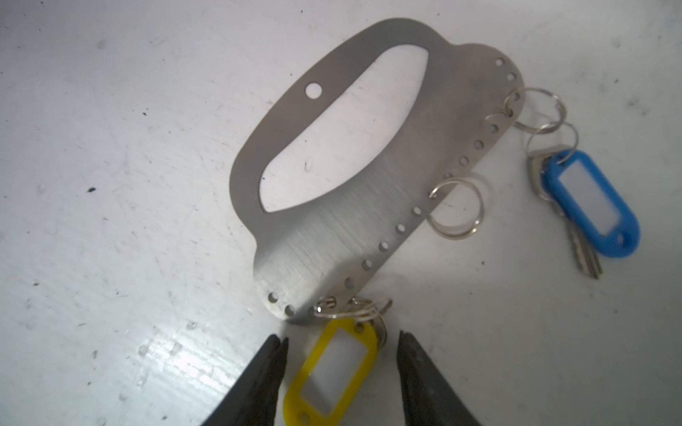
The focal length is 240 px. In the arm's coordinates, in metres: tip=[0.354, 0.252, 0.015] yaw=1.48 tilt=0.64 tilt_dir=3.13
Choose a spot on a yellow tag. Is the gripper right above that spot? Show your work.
Yellow tag: pixel (332, 373)
Spot straight below the gripper: (337, 343)
Error right in the picture ~ -0.002 m
Error up in the picture ~ -0.011 m
Picture right, in the arm's axes = (cos(yaw), sin(yaw)) = (cos(1.48), sin(1.48)) = (0.091, 0.996)
Picture up, in the arm's axes = (-sin(yaw), cos(yaw)) = (-0.996, 0.091)
Move = error right * picture right + error up * picture up = -0.002 * (0.091, 0.996) + (-0.011) * (-0.996, 0.091) = (0.011, -0.003) m
Goal = tip + move = (0.354, 0.252) + (0.011, -0.003) = (0.365, 0.249) m
Length of the move = sqrt(0.011**2 + (-0.003)**2) = 0.011 m
Lined up (within 0.02 m)? 0.011 < 0.02, so yes
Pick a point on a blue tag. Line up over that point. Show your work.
Blue tag: pixel (576, 182)
Spot straight below the gripper: (337, 343)
Error right in the picture ~ 0.105 m
Error up in the picture ~ 0.062 m
Picture right, in the arm's axes = (cos(yaw), sin(yaw)) = (cos(1.48), sin(1.48)) = (0.091, 0.996)
Picture up, in the arm's axes = (-sin(yaw), cos(yaw)) = (-0.996, 0.091)
Move = error right * picture right + error up * picture up = 0.105 * (0.091, 0.996) + 0.062 * (-0.996, 0.091) = (-0.052, 0.110) m
Goal = tip + move = (0.354, 0.252) + (-0.052, 0.110) = (0.302, 0.362) m
Length of the move = sqrt((-0.052)**2 + 0.110**2) = 0.122 m
Lined up before the move (within 0.02 m)? 0.122 >= 0.02, so no
